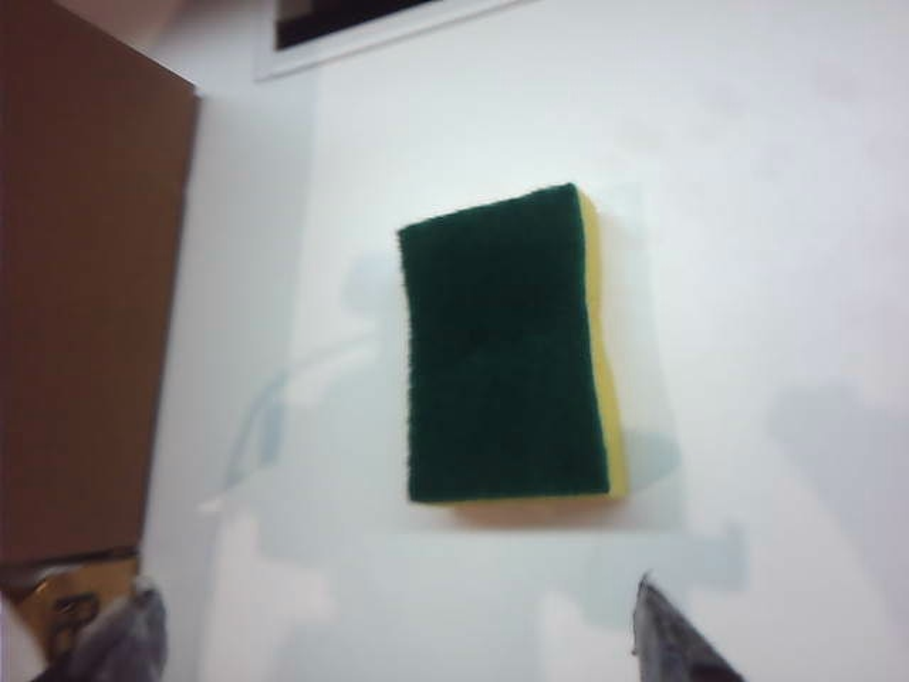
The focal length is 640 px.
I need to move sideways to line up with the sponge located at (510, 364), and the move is 2.3 cm to the right.
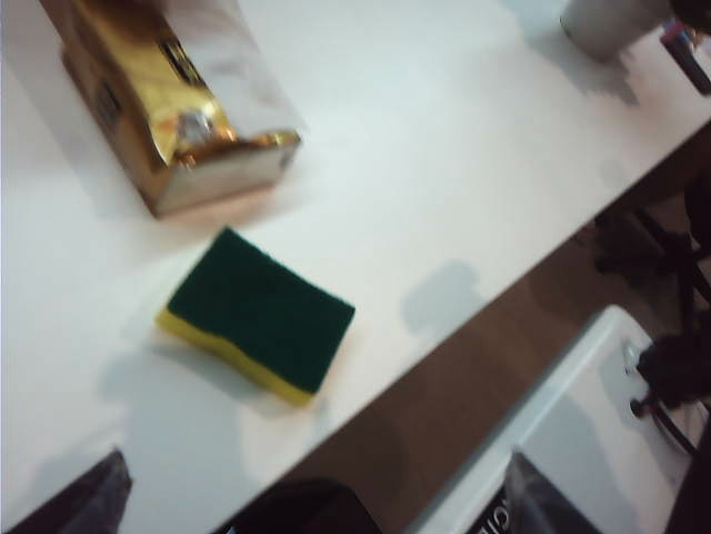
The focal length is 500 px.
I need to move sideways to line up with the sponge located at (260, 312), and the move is 5.5 cm to the left.
